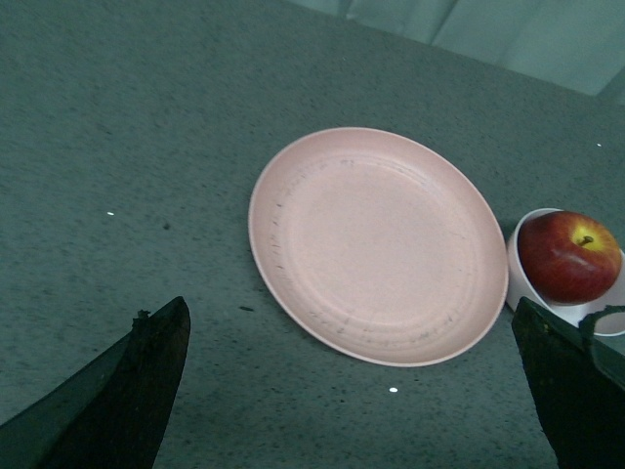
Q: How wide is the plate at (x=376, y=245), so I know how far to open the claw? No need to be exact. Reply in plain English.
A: It's about 22 cm across.
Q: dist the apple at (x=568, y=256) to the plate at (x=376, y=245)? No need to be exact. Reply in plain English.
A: About 15 cm.
